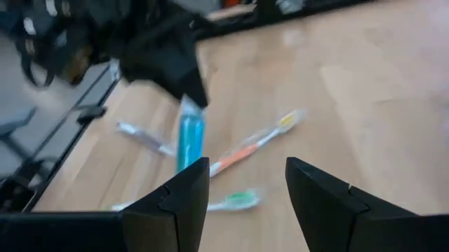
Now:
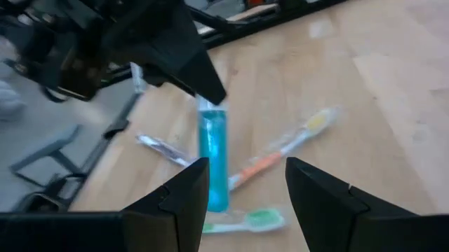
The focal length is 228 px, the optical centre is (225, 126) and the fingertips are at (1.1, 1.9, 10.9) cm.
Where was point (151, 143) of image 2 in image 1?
[131, 131]
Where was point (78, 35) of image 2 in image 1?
[88, 30]
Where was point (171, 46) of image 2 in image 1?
[171, 57]
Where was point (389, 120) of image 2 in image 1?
[344, 123]
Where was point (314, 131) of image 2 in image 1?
[285, 128]
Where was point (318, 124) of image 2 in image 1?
[288, 123]
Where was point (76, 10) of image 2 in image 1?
[100, 11]
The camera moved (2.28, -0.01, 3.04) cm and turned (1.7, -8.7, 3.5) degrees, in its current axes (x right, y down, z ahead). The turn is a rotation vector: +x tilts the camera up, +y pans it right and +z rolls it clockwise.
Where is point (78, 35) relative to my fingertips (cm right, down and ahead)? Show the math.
In image 1: (88, 30)
Lens distortion: small
Corrected for the turn = (88, 30) rotated by (-1.7, 8.7, -3.5) degrees = (128, 51)
Parallax in x = 128 - 78 = 50 px
Pixels from centre = 128 - 225 = -97 px
Depth = (focal length × move right - pixels from centre × move ahead) / parallax = (228 × 2.28 - (-97) × 3.04) / 50 = (519.84 - (-294.88)) / 50 = 814.72 / 50 = 16.3 cm
Right of the camera ≈ -10.7 cm
Down from the camera ≈ -6.7 cm
From the fingertips = (right, down, depth) - fingertips = (-10.7, -6.7, 16.3) - (1.1, 1.9, 10.9) = (-11.8, -8.6, 5.4) cm
Is that point where the fingertips would close? no
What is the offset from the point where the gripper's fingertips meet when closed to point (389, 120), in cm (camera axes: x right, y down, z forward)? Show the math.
In image 1: (344, 123)
Lens distortion: small
Corrected for the turn = (344, 123) rotated by (-1.7, 8.7, -3.5) degrees = (392, 121)
Parallax in x = 392 - 389 = 3 px, too small to triangulate
Depth ≈ 22.1 cm
Right of the camera ≈ 16.1 cm
Down from the camera ≈ -0.7 cm
From the fingertips = (right, down, depth) - fingertips = (16.1, -0.7, 22.1) - (1.1, 1.9, 10.9) = (15.0, -2.6, 11.2) cm
Is that point where the fingertips would close? no
